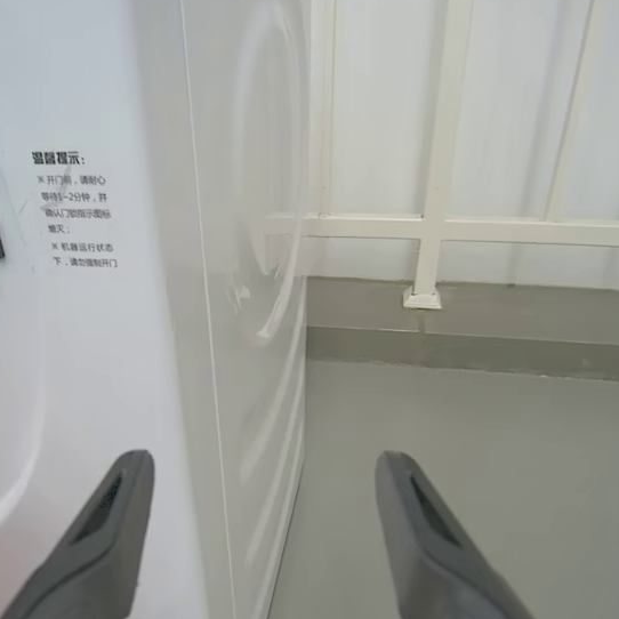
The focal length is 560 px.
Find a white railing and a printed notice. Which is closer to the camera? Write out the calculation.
White railing: at (432, 230), depth ≈ 94.9 cm
Printed notice: at (77, 203), depth ≈ 22.1 cm
Compare the depths: 22.1 < 94.9
Closer to the camera: printed notice
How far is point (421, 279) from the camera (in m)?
1.00
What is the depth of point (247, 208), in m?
0.34
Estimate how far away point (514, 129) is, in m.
0.93
